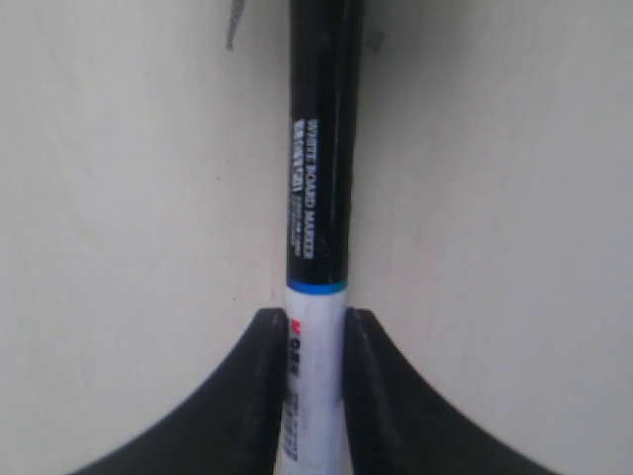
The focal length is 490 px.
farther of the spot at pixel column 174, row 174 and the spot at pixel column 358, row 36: the spot at pixel column 174, row 174
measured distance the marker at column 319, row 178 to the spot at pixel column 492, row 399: 9.3 cm
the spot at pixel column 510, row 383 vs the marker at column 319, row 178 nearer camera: the marker at column 319, row 178
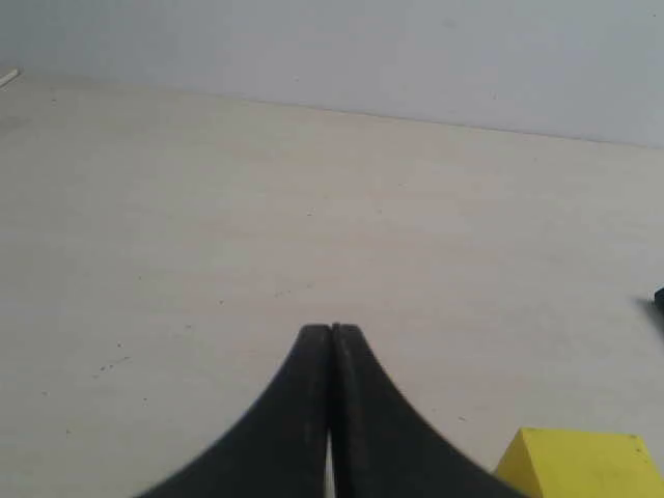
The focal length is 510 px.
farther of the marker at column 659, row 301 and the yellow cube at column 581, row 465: the marker
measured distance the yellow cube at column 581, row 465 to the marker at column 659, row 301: 25.2 cm
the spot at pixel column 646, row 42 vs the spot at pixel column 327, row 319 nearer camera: the spot at pixel column 327, row 319
